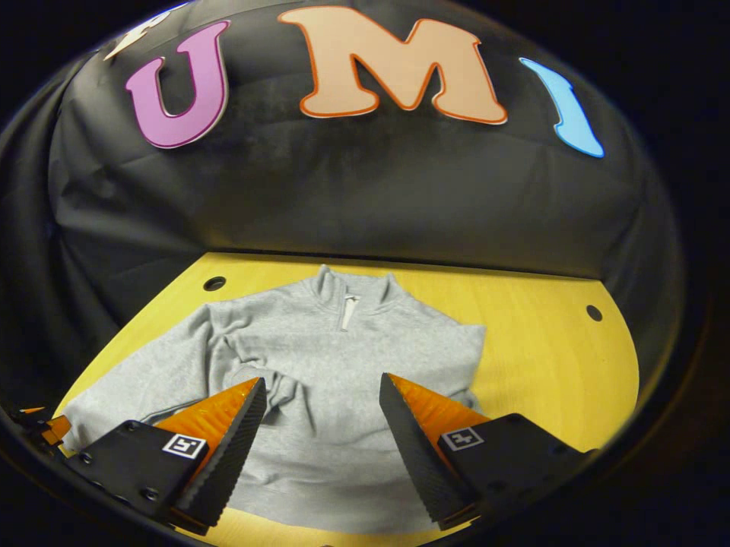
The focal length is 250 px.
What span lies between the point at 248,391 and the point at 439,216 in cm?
42.8

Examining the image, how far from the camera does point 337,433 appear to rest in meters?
0.201

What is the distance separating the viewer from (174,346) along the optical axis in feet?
0.937

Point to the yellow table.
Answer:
(546,358)

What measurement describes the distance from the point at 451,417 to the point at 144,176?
63.8 cm

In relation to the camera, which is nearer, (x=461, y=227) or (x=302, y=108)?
(x=302, y=108)

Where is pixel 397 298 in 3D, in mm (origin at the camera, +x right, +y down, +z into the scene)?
(53, 46, 391)

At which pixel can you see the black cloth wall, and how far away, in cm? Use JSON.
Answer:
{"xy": [363, 197], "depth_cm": 42.8}

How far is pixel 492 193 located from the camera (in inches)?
15.34

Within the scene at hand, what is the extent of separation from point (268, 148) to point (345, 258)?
30.5cm

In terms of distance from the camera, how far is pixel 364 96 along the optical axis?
301mm

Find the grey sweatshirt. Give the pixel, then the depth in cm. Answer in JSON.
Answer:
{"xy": [317, 358], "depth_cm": 30.6}

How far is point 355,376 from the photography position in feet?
0.911

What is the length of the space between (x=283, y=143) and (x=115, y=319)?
3.016 ft

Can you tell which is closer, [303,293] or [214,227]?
[303,293]

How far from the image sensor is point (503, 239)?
43.9 cm

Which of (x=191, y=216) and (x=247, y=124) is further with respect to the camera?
(x=191, y=216)

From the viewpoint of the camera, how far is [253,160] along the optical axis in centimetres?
36.7

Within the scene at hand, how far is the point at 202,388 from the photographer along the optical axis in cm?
22.9

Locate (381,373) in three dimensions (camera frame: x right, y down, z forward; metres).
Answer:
(0.024, 0.136, 0.274)
